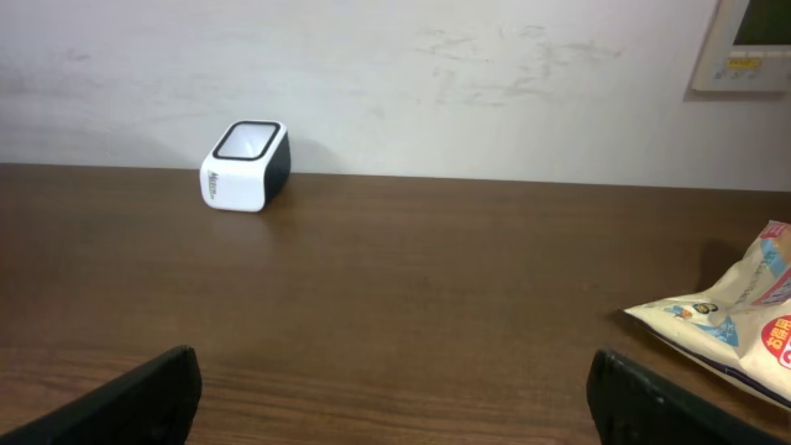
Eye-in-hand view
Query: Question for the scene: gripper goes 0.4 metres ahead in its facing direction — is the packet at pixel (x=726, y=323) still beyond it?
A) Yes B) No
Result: B)
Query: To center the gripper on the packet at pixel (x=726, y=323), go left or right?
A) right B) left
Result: A)
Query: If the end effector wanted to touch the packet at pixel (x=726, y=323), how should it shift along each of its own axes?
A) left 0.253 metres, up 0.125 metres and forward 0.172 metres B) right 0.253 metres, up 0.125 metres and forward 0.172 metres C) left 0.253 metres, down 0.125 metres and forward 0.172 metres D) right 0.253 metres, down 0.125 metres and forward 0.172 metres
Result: D)
